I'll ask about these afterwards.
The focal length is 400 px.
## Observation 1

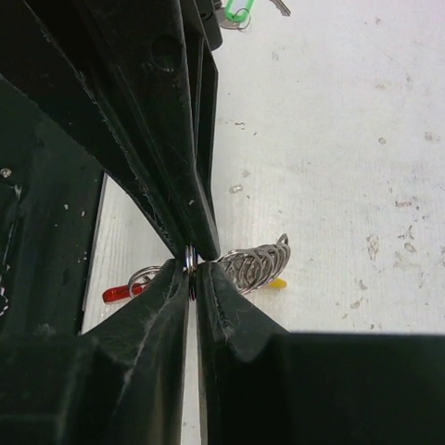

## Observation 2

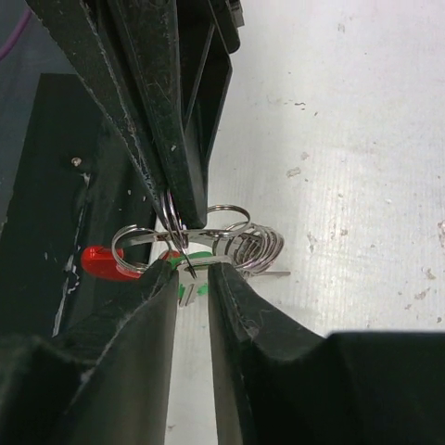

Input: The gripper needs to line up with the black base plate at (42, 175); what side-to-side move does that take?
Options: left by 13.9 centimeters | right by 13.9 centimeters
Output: left by 13.9 centimeters
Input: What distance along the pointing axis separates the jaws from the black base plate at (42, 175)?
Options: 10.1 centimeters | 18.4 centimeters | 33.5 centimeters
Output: 18.4 centimeters
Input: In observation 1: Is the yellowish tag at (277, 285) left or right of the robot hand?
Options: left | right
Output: right
